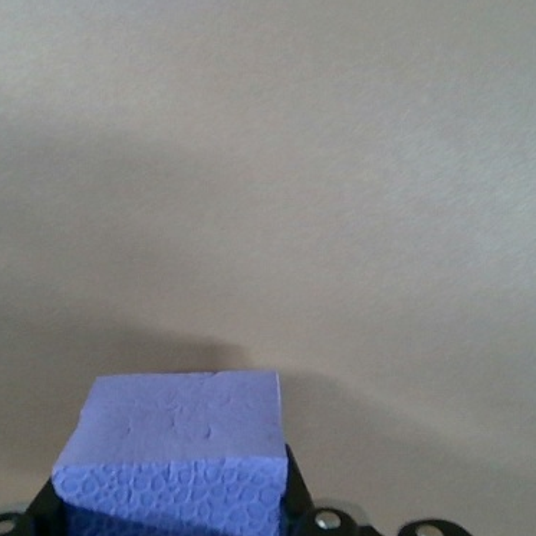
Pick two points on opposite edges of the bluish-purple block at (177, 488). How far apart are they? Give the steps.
Physical span ≈ 5.3 cm
Endpoints: (56, 488), (283, 488)
Apparent span = 283 − 56 = 227 px
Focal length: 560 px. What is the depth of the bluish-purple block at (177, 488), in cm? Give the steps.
Depth = focal length × physical span ÷ apparent span = 560 × 5.3 ÷ 227 = 13.1 cm
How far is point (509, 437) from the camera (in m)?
0.208
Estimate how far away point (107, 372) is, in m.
0.218
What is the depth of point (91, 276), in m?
0.213
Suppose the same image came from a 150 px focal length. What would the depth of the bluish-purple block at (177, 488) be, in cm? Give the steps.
Depth = focal length × physical span ÷ apparent span = 150 × 5.3 ÷ 227 = 3.5 cm
